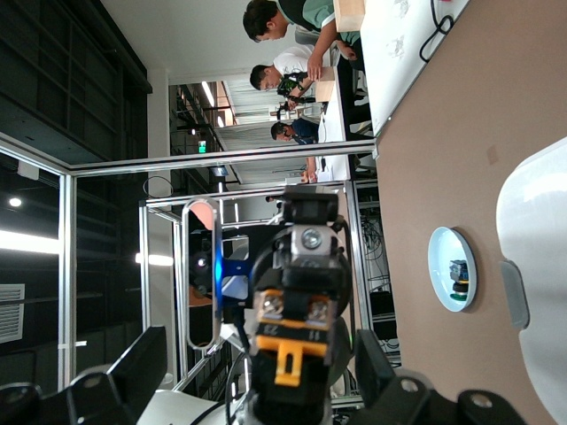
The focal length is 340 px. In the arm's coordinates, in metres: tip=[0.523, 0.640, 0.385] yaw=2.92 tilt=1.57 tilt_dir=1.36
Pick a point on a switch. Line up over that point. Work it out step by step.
Switch: pixel (297, 340)
Where the gripper would land: (328, 332)
Error right in the image ≈ -0.002 m
Error up in the image ≈ 0.007 m, ignoring height (the point only appears below the landing spot because of the viewpoint)
Image right, in the arm's axes = (cos(yaw), sin(yaw)) = (cos(2.92), sin(2.92)) = (-0.976, 0.220)
Image up, in the arm's axes = (-sin(yaw), cos(yaw)) = (-0.220, -0.976)
Move = error right * image right + error up * image up = -0.002 * (-0.976, 0.220) + 0.007 * (-0.220, -0.976) = (0.000, -0.007) m
Goal = tip + move = (0.523, 0.640) + (0.000, -0.007) = (0.523, 0.633) m
Distance to move = sqrt(0.000^2 + (-0.007)^2) = 0.007 m
Lined up before moving (within 0.02 m)? 0.007 < 0.02, so yes
